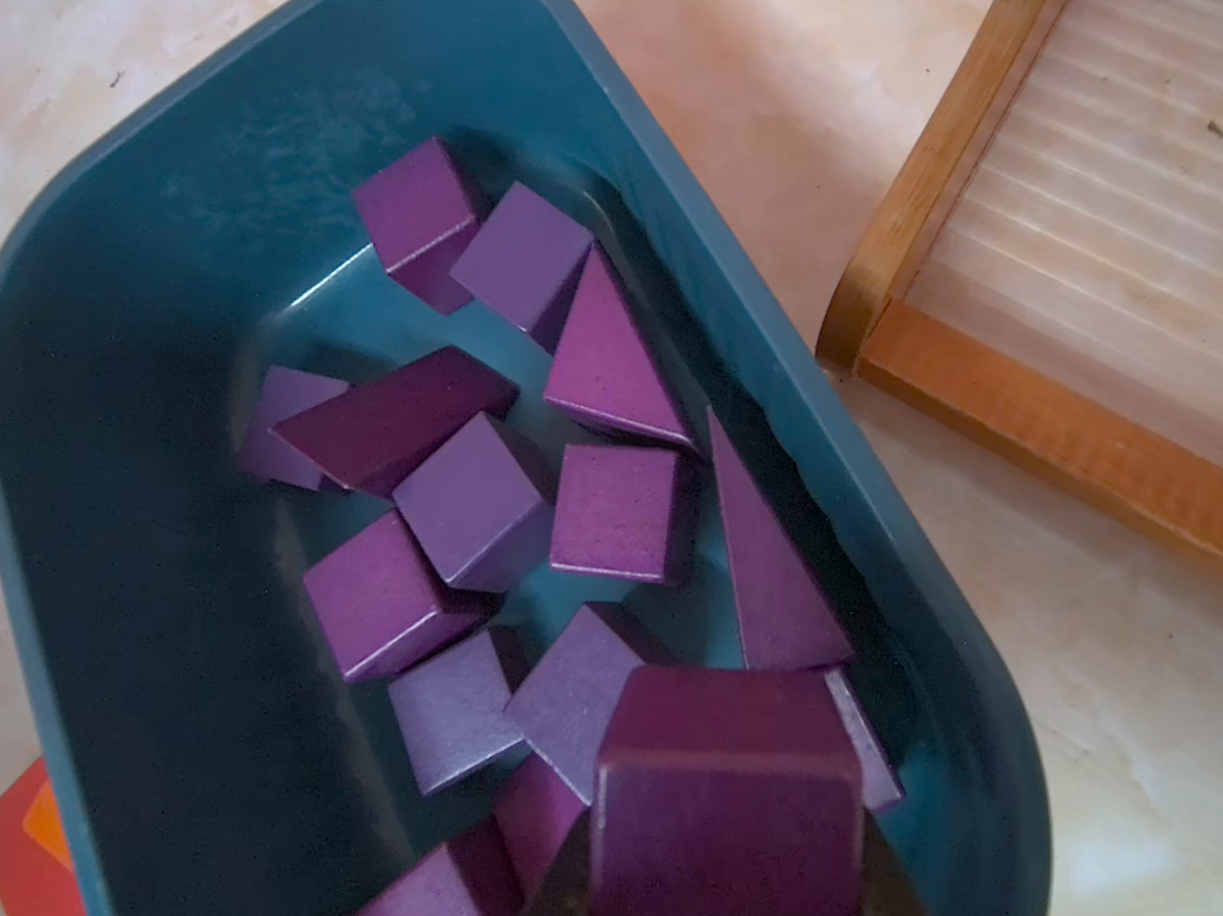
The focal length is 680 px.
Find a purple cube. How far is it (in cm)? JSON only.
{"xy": [725, 812], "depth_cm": 7.4}
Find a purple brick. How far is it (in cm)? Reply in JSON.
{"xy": [366, 435], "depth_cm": 17.5}
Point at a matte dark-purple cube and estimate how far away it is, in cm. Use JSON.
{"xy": [454, 693], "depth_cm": 16.9}
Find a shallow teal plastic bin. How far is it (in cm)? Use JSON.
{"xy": [189, 265], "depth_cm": 19.0}
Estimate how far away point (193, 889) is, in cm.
13.7
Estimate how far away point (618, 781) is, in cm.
7.5
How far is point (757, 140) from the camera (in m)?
0.21
